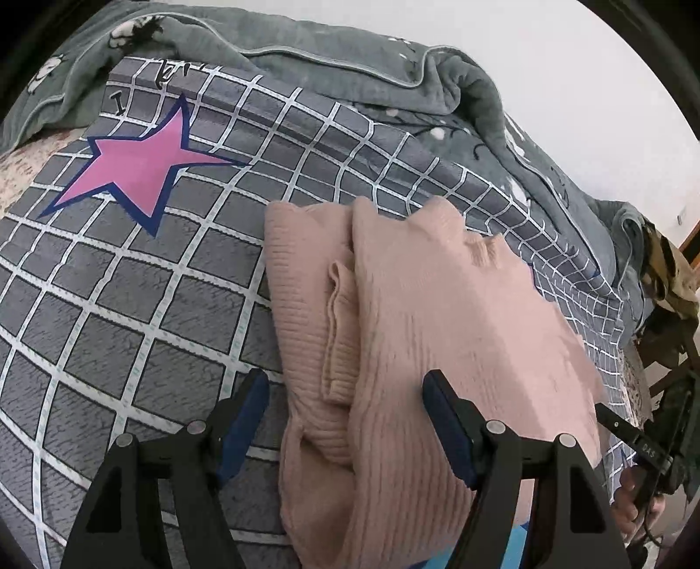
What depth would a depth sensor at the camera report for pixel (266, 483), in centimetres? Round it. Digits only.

9

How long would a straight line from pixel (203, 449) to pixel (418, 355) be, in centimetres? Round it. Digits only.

10

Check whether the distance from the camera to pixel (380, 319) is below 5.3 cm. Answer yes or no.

No

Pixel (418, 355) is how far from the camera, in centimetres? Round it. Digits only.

12

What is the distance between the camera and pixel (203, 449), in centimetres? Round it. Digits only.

6

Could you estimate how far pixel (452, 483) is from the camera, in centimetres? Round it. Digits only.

8

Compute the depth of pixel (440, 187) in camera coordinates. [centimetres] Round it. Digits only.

28

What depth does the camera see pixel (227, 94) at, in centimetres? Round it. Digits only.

18

